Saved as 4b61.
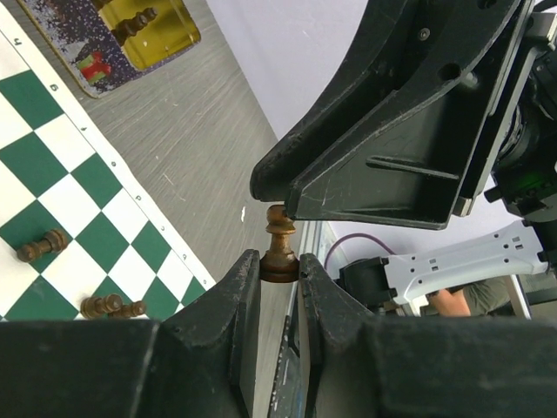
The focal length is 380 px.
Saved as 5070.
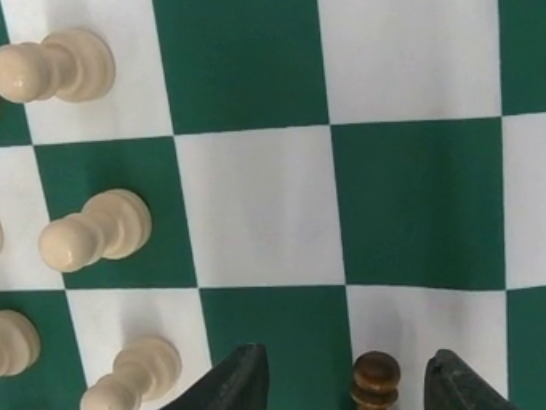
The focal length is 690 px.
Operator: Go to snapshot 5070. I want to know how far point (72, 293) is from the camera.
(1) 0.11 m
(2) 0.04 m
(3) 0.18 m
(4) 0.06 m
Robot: 3
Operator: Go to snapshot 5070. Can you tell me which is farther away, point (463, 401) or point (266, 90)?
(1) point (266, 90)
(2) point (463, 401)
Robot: 1
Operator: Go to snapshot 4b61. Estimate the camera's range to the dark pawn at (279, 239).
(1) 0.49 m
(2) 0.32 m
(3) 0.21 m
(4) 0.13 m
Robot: 4
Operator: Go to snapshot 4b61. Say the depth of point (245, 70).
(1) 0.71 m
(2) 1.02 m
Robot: 1
